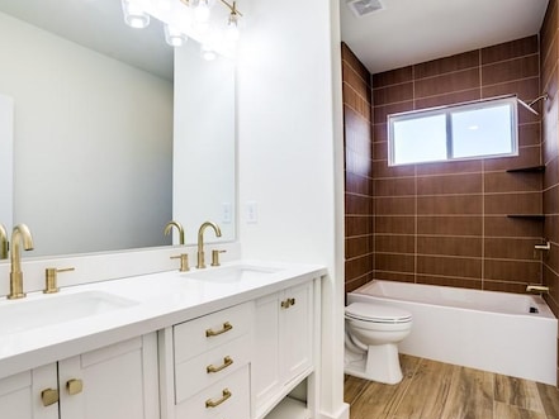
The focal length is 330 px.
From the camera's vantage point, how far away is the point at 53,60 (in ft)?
3.85

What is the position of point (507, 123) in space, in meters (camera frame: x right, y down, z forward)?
(1.98, -0.75, 3.06)

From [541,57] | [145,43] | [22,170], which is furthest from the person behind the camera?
[541,57]

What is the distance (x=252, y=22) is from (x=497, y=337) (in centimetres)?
257

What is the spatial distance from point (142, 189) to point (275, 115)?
2.58 ft

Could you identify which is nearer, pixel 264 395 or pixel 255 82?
pixel 264 395

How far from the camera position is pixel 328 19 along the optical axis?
1.62 metres

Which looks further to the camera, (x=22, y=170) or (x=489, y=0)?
(x=489, y=0)

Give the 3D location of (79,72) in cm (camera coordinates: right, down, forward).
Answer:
(-77, -52, 124)

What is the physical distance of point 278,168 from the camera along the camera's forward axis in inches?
69.7

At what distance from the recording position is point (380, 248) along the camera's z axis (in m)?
3.51

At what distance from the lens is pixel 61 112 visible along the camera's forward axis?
119cm

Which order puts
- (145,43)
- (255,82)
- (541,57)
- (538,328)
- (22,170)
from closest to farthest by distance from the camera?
1. (22,170)
2. (145,43)
3. (255,82)
4. (538,328)
5. (541,57)

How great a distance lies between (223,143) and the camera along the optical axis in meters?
1.89

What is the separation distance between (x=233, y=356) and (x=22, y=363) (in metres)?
0.62

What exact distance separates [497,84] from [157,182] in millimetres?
3022

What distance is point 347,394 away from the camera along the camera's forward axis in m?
2.01

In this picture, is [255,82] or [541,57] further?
[541,57]

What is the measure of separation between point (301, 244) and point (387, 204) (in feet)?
6.80

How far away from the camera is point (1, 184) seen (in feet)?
3.35

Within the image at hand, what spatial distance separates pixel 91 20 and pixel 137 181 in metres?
0.66

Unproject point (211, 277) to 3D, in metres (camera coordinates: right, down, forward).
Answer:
(-0.33, 0.33, 1.57)

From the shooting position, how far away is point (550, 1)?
243cm
